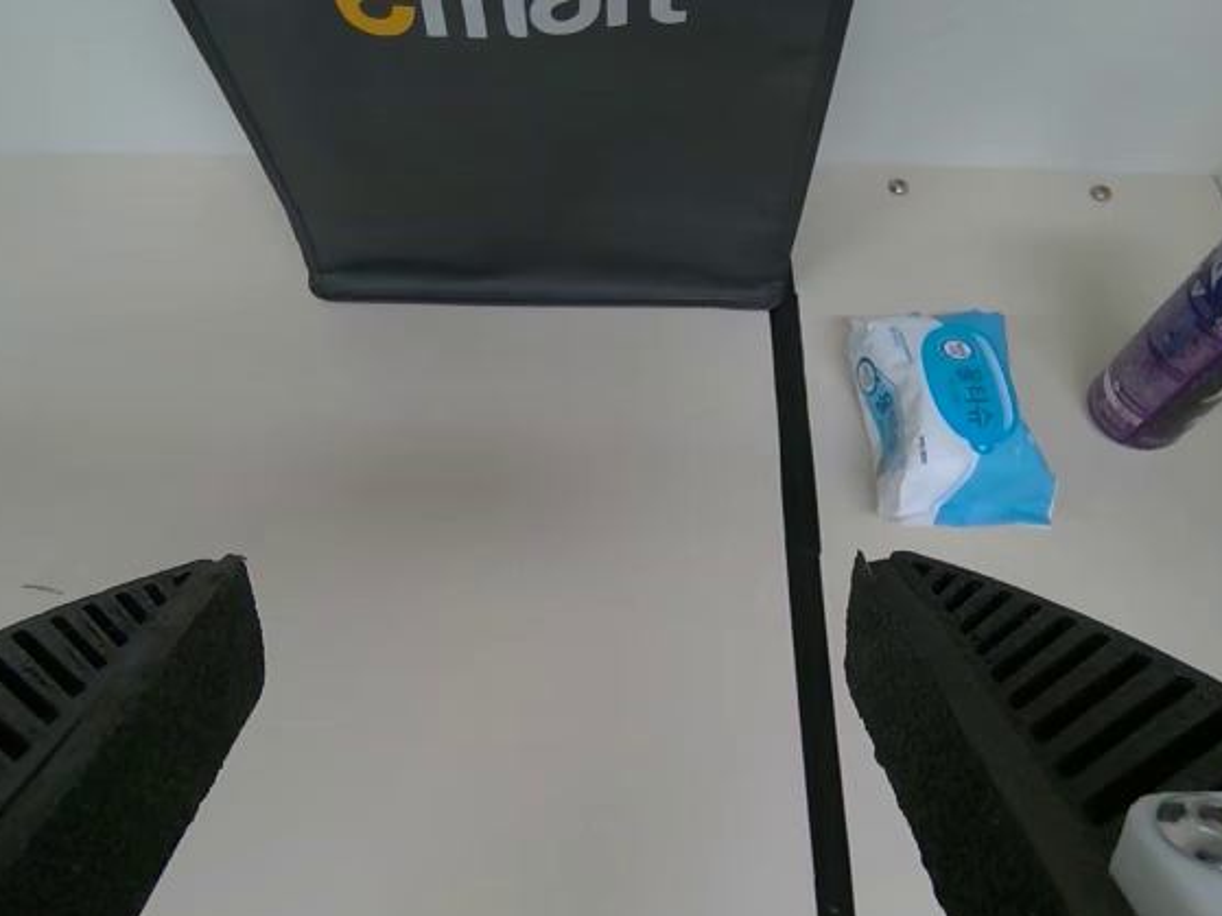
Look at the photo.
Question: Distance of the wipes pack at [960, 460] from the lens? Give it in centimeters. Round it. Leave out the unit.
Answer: 44

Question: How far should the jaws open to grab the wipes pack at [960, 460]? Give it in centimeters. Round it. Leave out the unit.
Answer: 8

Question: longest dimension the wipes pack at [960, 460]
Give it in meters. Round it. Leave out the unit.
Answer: 0.12

